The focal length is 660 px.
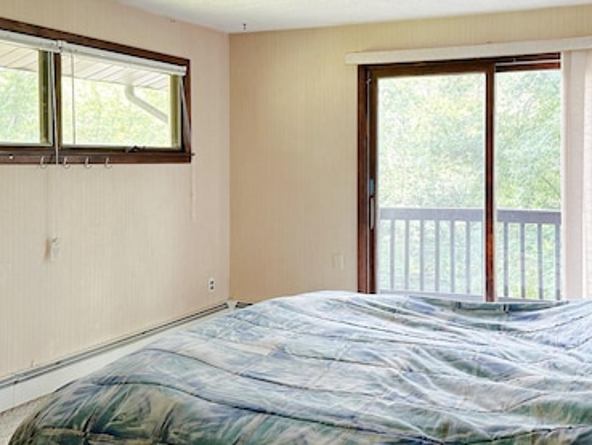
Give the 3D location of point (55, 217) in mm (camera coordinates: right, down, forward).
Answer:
(-1410, -36, 4000)

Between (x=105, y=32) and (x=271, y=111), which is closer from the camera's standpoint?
(x=105, y=32)

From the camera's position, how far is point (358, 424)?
5.82 ft

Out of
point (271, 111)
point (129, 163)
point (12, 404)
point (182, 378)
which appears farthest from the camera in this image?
point (271, 111)

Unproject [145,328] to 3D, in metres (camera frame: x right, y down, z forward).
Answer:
(-1.04, 0.72, 4.73)

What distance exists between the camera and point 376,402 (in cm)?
192

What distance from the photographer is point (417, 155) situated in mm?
4954

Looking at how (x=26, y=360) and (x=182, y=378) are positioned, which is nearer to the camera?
(x=182, y=378)

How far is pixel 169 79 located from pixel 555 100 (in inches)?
110

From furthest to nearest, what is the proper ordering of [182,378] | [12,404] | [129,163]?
1. [129,163]
2. [12,404]
3. [182,378]

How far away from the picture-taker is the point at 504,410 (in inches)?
71.7

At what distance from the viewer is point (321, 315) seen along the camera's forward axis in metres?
2.89

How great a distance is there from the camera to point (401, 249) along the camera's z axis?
16.9 ft

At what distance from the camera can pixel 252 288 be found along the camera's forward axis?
561 cm

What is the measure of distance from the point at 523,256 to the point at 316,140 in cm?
179

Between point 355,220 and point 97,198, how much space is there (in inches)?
75.7

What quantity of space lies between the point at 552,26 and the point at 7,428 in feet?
13.3

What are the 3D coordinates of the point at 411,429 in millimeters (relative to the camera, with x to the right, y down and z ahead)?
(299, 528, 1741)

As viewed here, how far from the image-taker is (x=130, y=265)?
461 centimetres

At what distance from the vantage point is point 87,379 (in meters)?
2.17

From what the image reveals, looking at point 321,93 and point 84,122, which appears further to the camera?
point 321,93

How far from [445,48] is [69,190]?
2.70 m

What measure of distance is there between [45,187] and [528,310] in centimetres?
273
